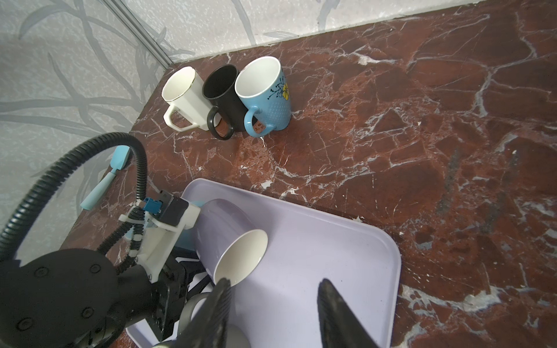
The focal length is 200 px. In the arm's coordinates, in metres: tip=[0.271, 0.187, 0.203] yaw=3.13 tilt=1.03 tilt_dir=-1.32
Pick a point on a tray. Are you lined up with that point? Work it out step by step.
Tray: pixel (322, 245)
Going straight down, the gripper lands at: (329, 290)
Error right in the image ≈ -0.003 m
Error up in the image ≈ 0.051 m
Image right, in the arm's axes = (cos(yaw), sin(yaw)) = (cos(3.13), sin(3.13)) = (-1.000, 0.012)
Image up, in the arm's axes = (-sin(yaw), cos(yaw)) = (-0.012, -1.000)
Move = error right × image right + error up × image up = -0.003 × (-1.000, 0.012) + 0.051 × (-0.012, -1.000) = (0.002, -0.051) m
Goal = tip + move = (0.271, 0.187) + (0.002, -0.051) = (0.273, 0.136) m
Distance to move = √(0.002² + (-0.051)²) = 0.051 m
Lined up (within 0.02 m)? 0.051 ≥ 0.02, so no
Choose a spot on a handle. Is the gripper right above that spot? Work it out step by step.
Handle: pixel (213, 110)
Going straight down, the gripper lands at: (329, 290)
Error right in the image ≈ -0.160 m
Error up in the image ≈ 0.279 m
Image right, in the arm's axes = (cos(yaw), sin(yaw)) = (cos(3.13), sin(3.13)) = (-1.000, 0.012)
Image up, in the arm's axes = (-sin(yaw), cos(yaw)) = (-0.012, -1.000)
Move = error right × image right + error up × image up = -0.160 × (-1.000, 0.012) + 0.279 × (-0.012, -1.000) = (0.157, -0.281) m
Goal = tip + move = (0.271, 0.187) + (0.157, -0.281) = (0.428, -0.094) m
Distance to move = √(0.157² + (-0.281)²) = 0.322 m
Lined up (within 0.02 m)? 0.322 ≥ 0.02, so no
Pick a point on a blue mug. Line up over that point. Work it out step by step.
Blue mug: pixel (264, 68)
Going straight down, the gripper lands at: (329, 290)
Error right in the image ≈ -0.050 m
Error up in the image ≈ 0.317 m
Image right, in the arm's axes = (cos(yaw), sin(yaw)) = (cos(3.13), sin(3.13)) = (-1.000, 0.012)
Image up, in the arm's axes = (-sin(yaw), cos(yaw)) = (-0.012, -1.000)
Move = error right × image right + error up × image up = -0.050 × (-1.000, 0.012) + 0.317 × (-0.012, -1.000) = (0.046, -0.318) m
Goal = tip + move = (0.271, 0.187) + (0.046, -0.318) = (0.317, -0.131) m
Distance to move = √(0.046² + (-0.318)²) = 0.321 m
Already lined up (within 0.02 m)? 0.321 ≥ 0.02, so no
